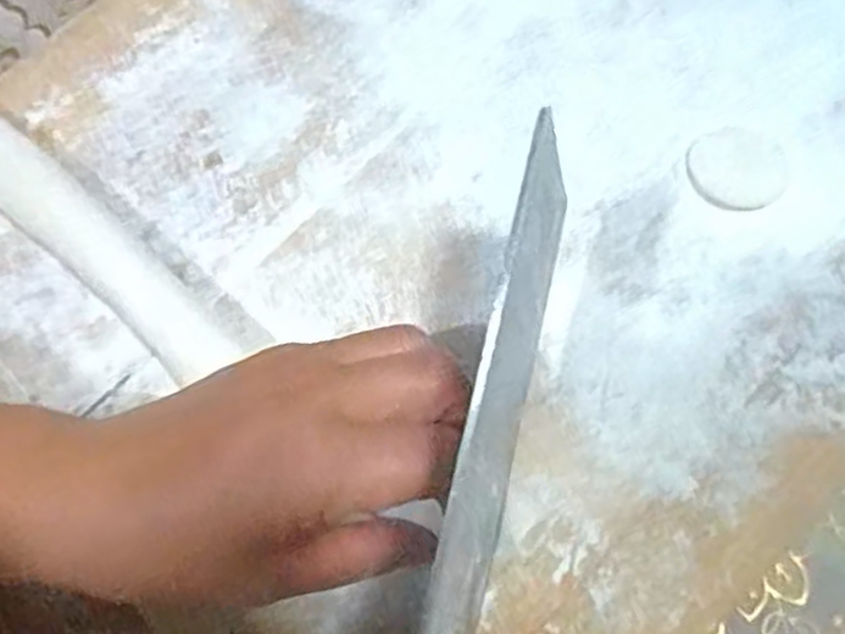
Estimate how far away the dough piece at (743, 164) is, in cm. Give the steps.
Edge pixels: (685, 167), (789, 167)
Real size ≈ 3.8 cm
Apparent size = 789 - 685 = 104 px
Focal length ≈ 850 px
Depth = focal length × real size / apparent size = 850 × 3.8 / 104 = 31.1 cm
